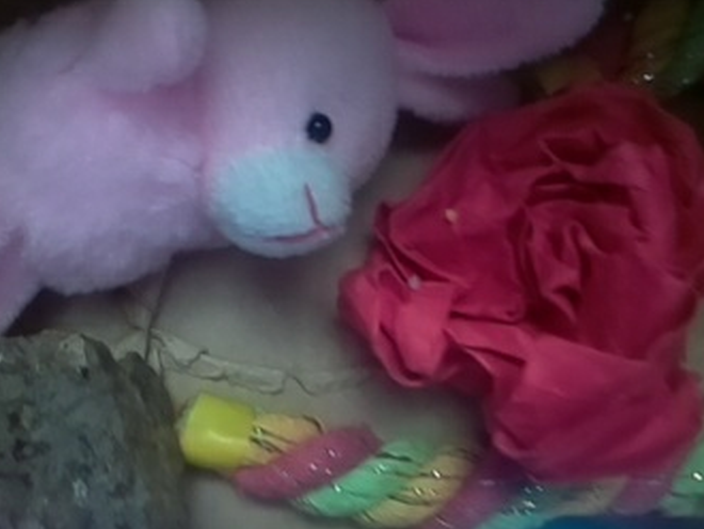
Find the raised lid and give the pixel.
not visible

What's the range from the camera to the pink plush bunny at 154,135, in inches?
3.5

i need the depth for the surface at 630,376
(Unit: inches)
3.6

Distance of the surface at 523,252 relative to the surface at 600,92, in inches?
1.0

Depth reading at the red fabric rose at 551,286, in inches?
4.1

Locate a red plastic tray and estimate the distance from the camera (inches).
no red plastic tray in this image

